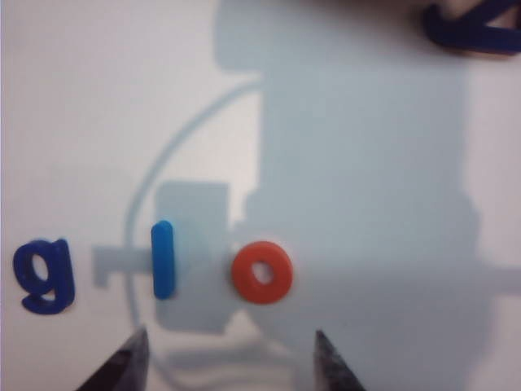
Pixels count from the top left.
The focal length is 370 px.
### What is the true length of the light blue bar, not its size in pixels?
Best guess, 0.033 meters.

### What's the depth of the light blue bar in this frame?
About 0.152 meters.

